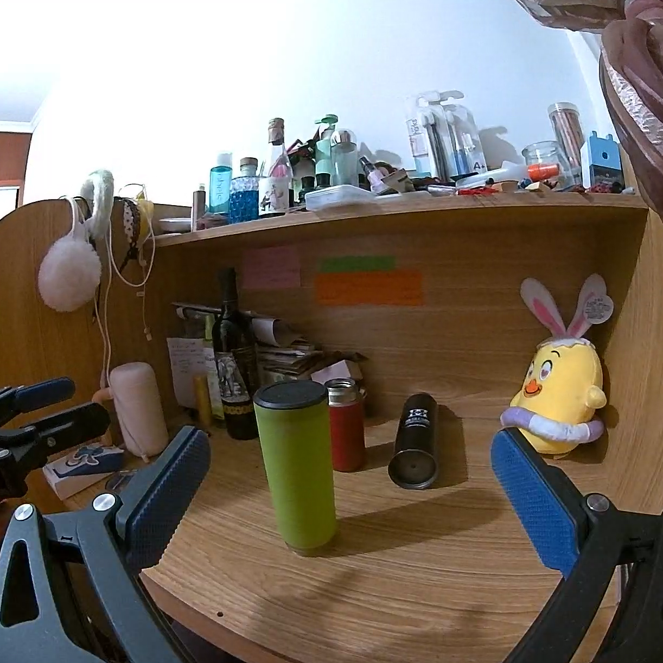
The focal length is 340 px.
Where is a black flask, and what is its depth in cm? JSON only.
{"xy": [416, 440], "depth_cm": 41.1}
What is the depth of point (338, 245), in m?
0.62
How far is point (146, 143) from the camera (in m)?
0.79
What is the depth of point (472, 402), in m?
0.59
